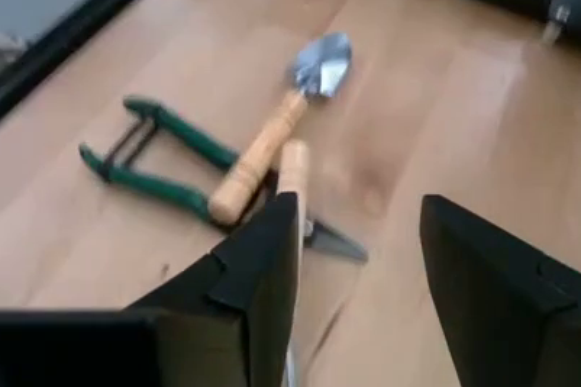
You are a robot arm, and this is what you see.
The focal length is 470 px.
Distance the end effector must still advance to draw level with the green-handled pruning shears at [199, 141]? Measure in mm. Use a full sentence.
The along-axis distance from the fingertips to the green-handled pruning shears at [199, 141] works out to 155 mm.
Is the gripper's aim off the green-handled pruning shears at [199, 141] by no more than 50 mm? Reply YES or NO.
NO.
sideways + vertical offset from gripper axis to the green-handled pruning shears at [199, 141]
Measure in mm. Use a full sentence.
The gripper should go 80 mm to the left and 41 mm down.
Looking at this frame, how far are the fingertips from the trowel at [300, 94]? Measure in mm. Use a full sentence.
From the fingertips, the distance to the trowel at [300, 94] comes to 185 mm.
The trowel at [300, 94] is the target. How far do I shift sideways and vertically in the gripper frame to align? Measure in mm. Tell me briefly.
Go 23 mm to the left and 22 mm down.
